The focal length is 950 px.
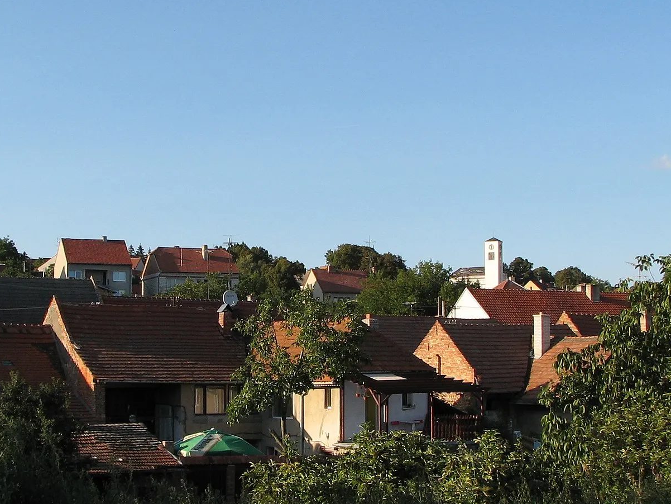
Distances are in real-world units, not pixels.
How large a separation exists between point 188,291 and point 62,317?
4086cm

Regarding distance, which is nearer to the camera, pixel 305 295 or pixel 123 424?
pixel 123 424

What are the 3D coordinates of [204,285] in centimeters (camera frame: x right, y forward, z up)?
(-990, 7123, -253)

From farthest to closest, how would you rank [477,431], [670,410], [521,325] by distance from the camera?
[521,325] > [477,431] > [670,410]

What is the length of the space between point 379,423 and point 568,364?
913 centimetres

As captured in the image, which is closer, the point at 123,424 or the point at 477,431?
the point at 123,424

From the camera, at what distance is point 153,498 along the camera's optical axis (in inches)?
377

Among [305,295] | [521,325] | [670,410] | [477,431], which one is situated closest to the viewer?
[670,410]

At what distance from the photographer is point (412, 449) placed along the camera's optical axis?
1615 cm

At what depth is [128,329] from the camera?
89.6 ft

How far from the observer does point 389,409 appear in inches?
1073

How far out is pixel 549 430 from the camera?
17.4 metres

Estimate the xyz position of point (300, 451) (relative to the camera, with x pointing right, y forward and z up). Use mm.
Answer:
(-972, 26200, -5503)

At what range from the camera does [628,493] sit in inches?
511

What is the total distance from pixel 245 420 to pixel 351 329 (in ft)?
14.8

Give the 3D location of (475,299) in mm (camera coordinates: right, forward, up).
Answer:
(7673, 53348, -2654)

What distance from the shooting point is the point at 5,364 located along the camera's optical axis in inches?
952

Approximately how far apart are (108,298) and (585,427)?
30418 mm

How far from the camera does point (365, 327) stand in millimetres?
25036

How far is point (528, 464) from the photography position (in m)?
15.4

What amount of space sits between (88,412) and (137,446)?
6127mm

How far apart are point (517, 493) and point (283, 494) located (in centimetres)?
347

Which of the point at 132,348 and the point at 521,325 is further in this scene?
the point at 521,325
